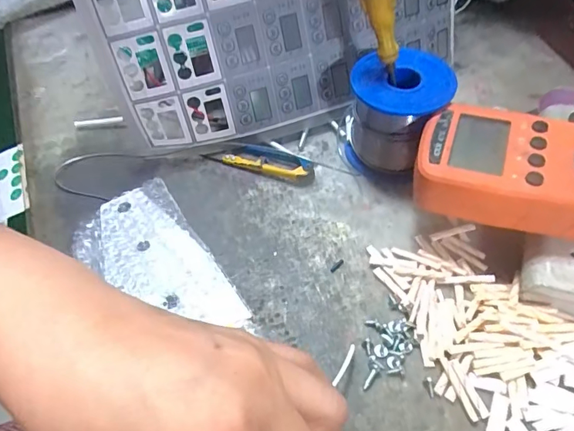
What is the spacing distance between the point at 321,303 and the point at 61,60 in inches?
13.60

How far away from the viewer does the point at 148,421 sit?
13.7cm

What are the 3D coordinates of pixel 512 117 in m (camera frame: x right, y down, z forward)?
(0.131, -0.057, 0.266)

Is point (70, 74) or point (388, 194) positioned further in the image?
point (70, 74)

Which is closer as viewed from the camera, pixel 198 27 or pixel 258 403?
pixel 258 403

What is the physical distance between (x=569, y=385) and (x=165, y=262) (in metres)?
0.22

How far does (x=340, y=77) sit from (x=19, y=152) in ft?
0.83

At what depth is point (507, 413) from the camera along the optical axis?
0.23 m

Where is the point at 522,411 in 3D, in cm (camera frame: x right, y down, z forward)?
(11.6, 9.7, 22.7)

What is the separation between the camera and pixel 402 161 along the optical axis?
0.31 metres

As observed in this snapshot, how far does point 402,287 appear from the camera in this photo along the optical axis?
271 mm

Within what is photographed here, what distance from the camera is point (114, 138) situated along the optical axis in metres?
0.36

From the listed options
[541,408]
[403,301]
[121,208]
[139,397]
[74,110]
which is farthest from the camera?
[74,110]

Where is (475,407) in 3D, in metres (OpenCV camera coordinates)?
(0.094, 0.096, 0.230)

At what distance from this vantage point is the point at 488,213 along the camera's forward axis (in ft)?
0.83

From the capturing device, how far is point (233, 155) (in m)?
0.34

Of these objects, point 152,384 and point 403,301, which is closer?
point 152,384

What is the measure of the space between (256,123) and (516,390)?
23.2 cm

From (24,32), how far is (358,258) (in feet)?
1.32

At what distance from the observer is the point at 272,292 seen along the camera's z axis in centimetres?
27.6

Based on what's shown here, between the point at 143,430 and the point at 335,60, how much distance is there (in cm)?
27.8

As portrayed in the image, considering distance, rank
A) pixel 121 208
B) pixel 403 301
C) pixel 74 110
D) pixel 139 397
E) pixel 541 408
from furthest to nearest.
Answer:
pixel 74 110 → pixel 121 208 → pixel 403 301 → pixel 541 408 → pixel 139 397

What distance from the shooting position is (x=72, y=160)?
1.122ft
